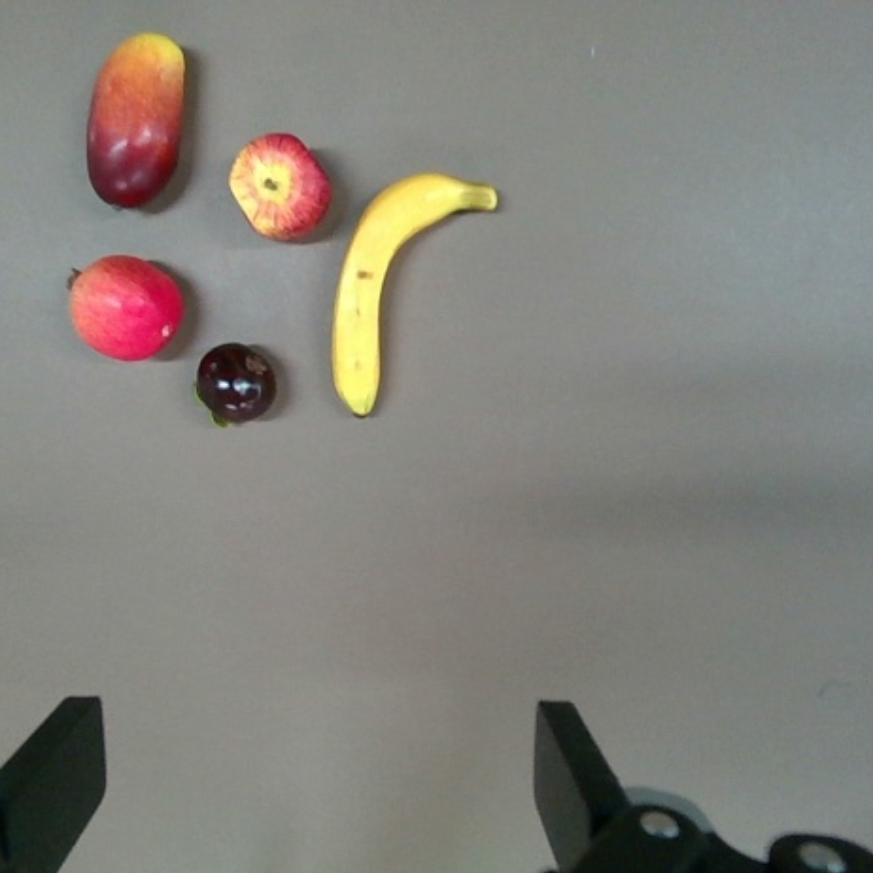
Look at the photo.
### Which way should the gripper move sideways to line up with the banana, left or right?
right

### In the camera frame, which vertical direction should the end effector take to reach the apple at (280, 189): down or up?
up

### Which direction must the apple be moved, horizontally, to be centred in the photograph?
right

